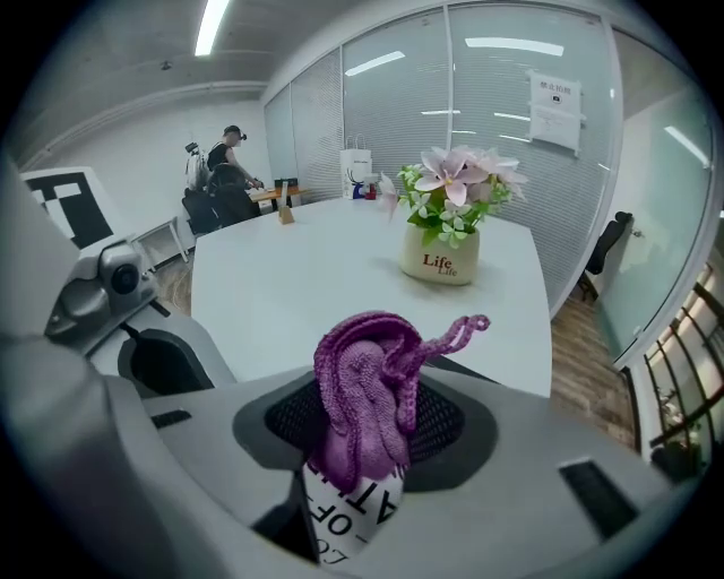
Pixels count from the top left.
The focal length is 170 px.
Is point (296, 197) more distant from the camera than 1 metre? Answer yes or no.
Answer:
yes
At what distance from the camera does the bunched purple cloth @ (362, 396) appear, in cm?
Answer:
6.9 centimetres
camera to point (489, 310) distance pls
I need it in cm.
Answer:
19.6 centimetres
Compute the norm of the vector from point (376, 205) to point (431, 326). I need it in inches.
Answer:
28.2 inches
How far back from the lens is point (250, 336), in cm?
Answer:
17.1 centimetres
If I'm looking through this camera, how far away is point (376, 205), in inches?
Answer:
29.8 inches
